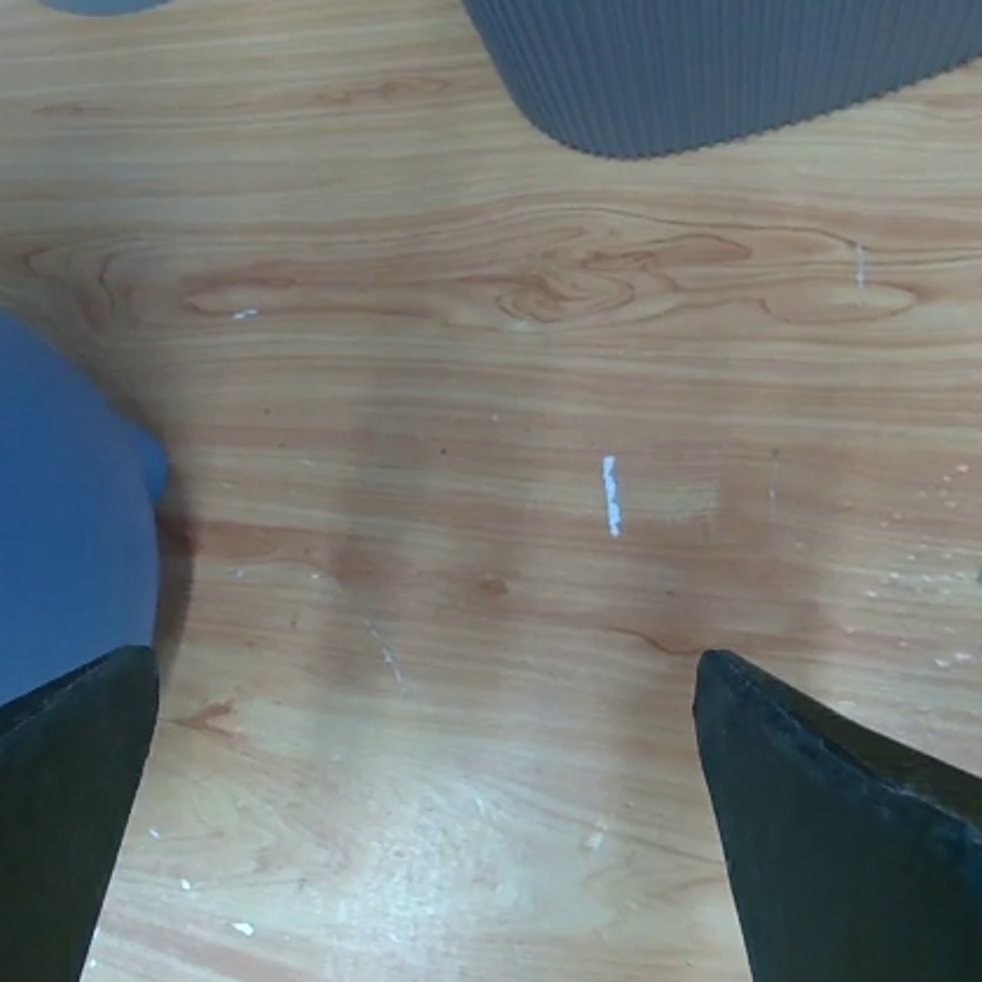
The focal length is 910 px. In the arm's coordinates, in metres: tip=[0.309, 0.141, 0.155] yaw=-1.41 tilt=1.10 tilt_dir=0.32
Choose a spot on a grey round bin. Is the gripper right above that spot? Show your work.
Grey round bin: pixel (625, 80)
Going straight down, the gripper lands at: (571, 708)
Gap right in the picture ≈ 0.029 m
Gap up in the picture ≈ 0.179 m
Picture right, in the arm's axes = (cos(yaw), sin(yaw)) = (cos(-1.41), sin(-1.41)) = (0.160, -0.987)
Picture up, in the arm's axes = (-sin(yaw), cos(yaw)) = (0.987, 0.160)
Move = gap right · picture right + gap up · picture up = 0.029 · (0.160, -0.987) + 0.179 · (0.987, 0.160) = (0.181, 0.000) m
New position = tip + move = (0.309, 0.141) + (0.181, 0.000) = (0.490, 0.141) m
Length of the move = √(0.181² + 0.000²) = 0.181 m
Lined up (within 0.02 m)? 0.181 ≥ 0.02, so no
